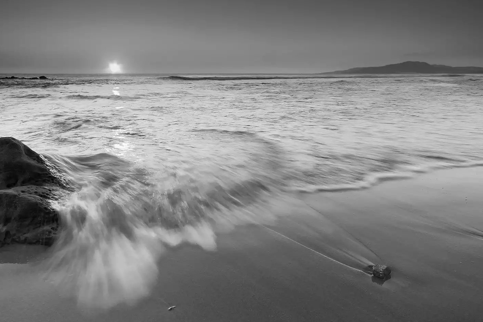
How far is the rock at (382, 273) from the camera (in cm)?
185.5
